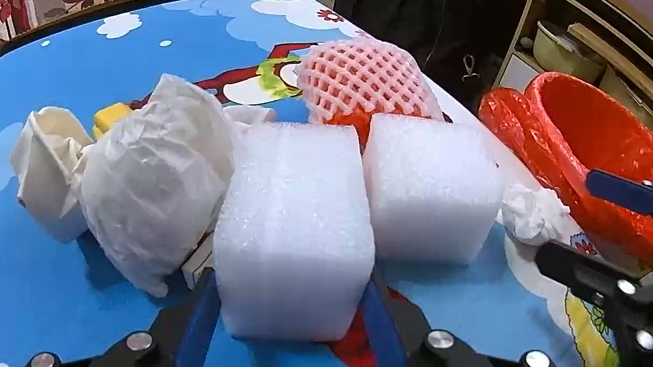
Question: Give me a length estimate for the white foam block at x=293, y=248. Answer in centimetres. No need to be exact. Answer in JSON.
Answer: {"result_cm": 10}

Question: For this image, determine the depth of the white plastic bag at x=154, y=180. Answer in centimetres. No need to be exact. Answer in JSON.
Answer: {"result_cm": 12}

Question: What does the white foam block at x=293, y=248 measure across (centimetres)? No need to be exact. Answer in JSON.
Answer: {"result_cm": 5}

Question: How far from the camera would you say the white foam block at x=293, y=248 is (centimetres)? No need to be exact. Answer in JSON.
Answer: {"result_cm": 10}

